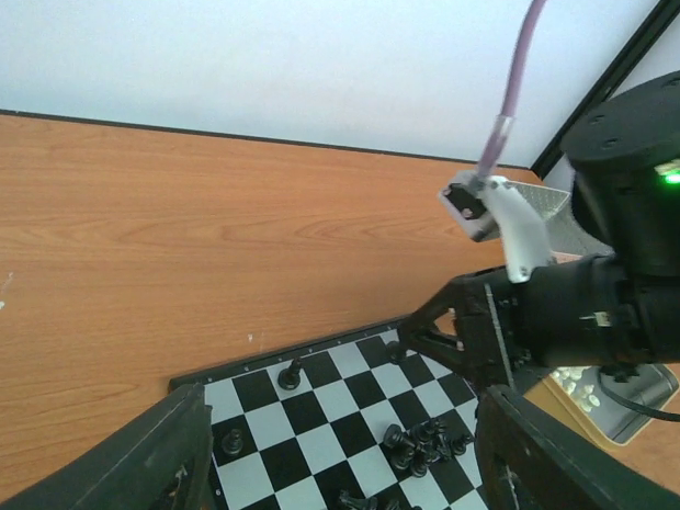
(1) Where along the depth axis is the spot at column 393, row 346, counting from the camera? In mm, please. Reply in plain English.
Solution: The spot at column 393, row 346 is at a depth of 433 millimetres.
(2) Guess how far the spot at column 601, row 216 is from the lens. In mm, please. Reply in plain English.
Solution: Looking through the camera, the spot at column 601, row 216 is about 170 millimetres away.
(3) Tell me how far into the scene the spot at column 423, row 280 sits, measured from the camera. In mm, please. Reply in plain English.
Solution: The depth of the spot at column 423, row 280 is 548 millimetres.
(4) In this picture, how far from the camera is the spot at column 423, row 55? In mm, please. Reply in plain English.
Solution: Measured from the camera, the spot at column 423, row 55 is 673 millimetres away.
